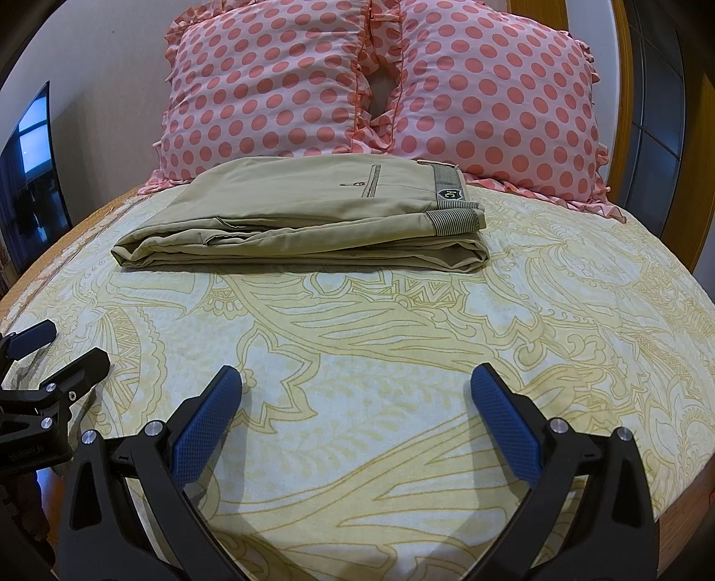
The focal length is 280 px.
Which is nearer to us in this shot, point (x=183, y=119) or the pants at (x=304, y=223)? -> the pants at (x=304, y=223)
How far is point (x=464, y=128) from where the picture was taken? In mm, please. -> About 330 millimeters from the camera.
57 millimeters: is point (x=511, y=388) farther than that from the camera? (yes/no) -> Yes
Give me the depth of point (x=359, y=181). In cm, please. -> That's 27.6 centimeters.
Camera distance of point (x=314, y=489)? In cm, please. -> Point (x=314, y=489) sits about 7.7 centimeters away.
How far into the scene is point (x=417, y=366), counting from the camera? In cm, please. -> It's about 11.9 centimeters away.
